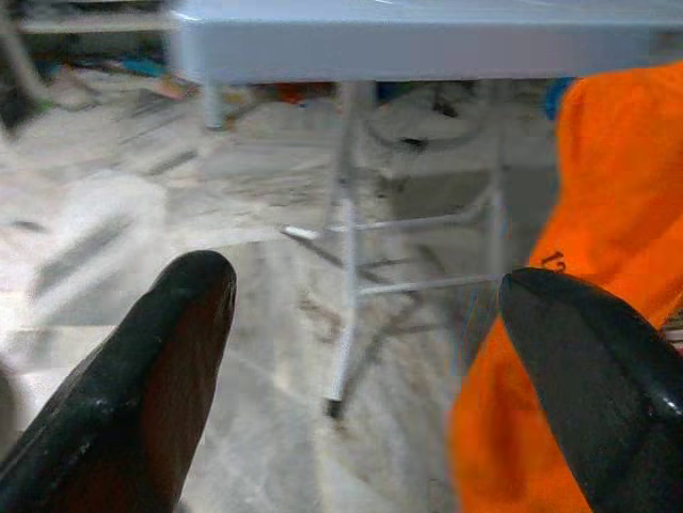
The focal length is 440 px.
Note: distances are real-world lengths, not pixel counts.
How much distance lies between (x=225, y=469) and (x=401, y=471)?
312mm

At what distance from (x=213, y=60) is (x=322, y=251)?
2.806ft

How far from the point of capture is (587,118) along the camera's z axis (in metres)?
0.32

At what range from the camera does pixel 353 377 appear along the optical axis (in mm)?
887

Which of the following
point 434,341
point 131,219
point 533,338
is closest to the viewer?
point 533,338

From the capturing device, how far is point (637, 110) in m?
0.28

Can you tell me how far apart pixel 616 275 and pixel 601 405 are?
10.24 inches

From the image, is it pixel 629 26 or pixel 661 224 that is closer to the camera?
pixel 661 224

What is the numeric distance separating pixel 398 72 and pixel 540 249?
0.594 feet

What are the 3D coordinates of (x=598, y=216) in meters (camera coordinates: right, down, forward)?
(0.177, -0.028, 0.298)

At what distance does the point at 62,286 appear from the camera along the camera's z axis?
1.03m

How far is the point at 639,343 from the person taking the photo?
0.07 metres

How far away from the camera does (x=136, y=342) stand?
0.208 ft

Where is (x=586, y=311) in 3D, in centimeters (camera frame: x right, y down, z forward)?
(4.1, 0.9, 7.3)

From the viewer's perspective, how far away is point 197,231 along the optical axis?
3.909ft

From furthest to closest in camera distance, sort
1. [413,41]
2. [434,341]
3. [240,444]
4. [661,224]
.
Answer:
[434,341]
[240,444]
[413,41]
[661,224]

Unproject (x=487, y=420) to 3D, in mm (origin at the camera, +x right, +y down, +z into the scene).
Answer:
(131, 150, 393)

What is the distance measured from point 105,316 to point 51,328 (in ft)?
0.36

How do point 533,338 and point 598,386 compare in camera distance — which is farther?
point 533,338

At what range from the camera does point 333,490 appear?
2.434ft

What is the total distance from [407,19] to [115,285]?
0.96 metres

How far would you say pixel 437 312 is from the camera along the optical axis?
39.95 inches
